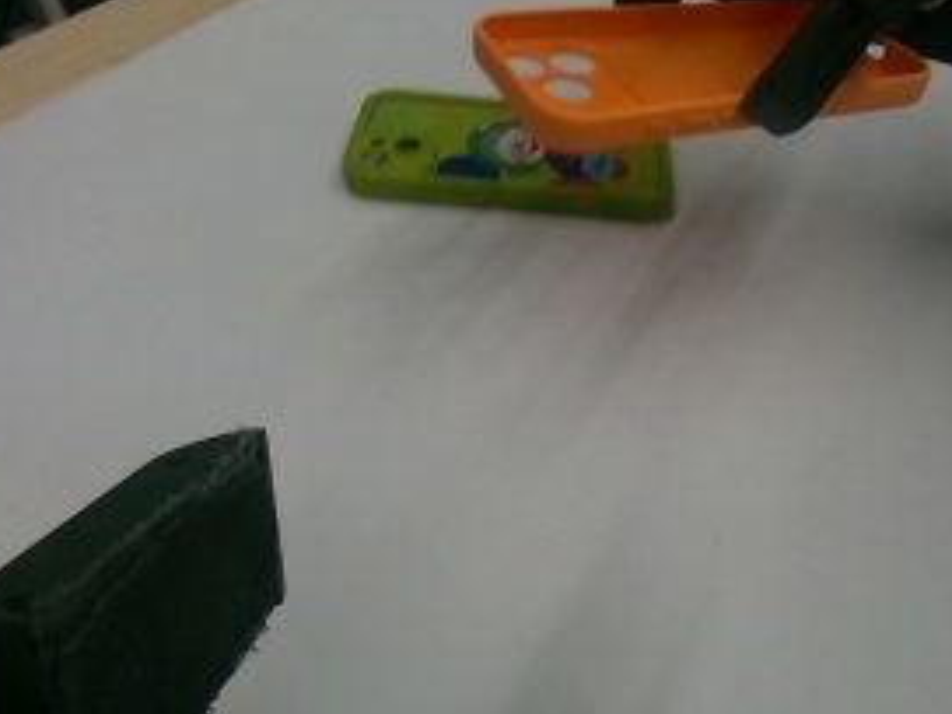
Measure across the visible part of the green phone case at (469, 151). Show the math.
True span ≈ 14.8 cm
Opposite edges: (353, 141), (670, 169)
Span in the image = sqrt((670 - 353)^2 + (169 - 141)^2) = 318 px
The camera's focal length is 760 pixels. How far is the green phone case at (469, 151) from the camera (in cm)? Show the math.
Depth = focal length * true span / span in the image = 760 * 14.8 / 318 = 35.4 cm
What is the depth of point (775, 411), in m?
0.286
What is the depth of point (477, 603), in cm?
22.5
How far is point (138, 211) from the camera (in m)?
0.318
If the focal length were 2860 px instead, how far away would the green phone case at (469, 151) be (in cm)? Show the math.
Depth = focal length * true span / span in the image = 2860 * 14.8 / 318 = 133.1 cm
